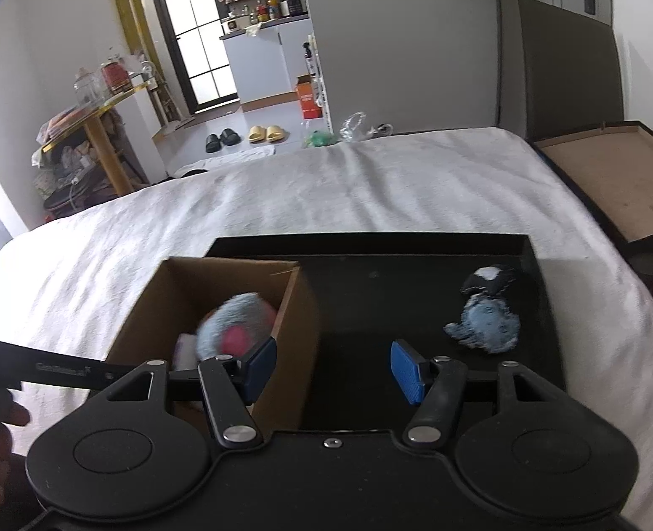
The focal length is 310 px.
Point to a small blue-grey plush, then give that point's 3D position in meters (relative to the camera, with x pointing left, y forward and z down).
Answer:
[487, 315], at (-0.151, 0.265, 0.047)

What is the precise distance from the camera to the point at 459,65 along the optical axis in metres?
1.18

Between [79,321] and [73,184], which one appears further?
[73,184]

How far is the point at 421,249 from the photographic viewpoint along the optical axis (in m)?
0.35

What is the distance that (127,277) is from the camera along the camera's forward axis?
17.80 inches

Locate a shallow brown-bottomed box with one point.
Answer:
(602, 172)

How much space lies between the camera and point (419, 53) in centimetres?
115.8

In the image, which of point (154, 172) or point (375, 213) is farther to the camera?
point (154, 172)

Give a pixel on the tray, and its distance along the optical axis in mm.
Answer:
(367,243), 361 mm

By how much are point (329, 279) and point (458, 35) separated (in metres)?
1.44

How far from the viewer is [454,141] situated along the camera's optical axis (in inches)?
21.38

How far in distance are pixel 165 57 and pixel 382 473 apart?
3.47 meters

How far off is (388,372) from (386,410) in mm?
37

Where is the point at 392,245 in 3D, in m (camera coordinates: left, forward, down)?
(-0.076, 0.356, -0.023)

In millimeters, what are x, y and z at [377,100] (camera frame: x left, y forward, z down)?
(-238, 1336, -786)

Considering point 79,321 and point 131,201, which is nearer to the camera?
point 79,321

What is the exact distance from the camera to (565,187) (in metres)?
0.38

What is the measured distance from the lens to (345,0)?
987 mm

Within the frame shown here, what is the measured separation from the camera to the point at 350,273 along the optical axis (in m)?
0.36

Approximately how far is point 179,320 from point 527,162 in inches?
22.82
